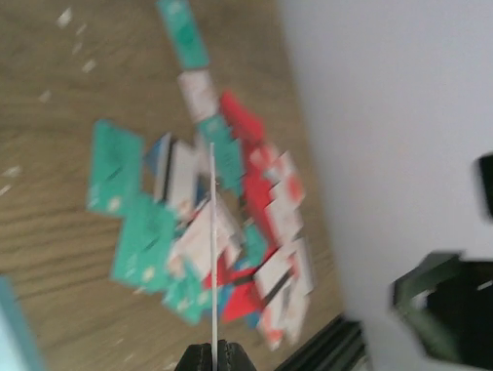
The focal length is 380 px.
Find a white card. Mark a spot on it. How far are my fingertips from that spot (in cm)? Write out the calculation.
Where the fingertips would meet: pixel (214, 365), depth ≈ 9.5 cm
White card: pixel (196, 85), depth ≈ 48.1 cm
Ahead = object depth - fingertip depth = 48.1 - 9.5 = 38.6 cm
Right of the fingertips ≈ -2.1 cm
Down from the fingertips ≈ -21.2 cm
Distance = sqrt(ahead^2 + right^2 + down^2) = sqrt(38.6^2 + (-2.1)^2 + (-21.2)^2) = 44.1 cm
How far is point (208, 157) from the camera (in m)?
0.473
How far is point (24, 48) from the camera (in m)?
0.308
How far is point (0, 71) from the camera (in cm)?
28.9
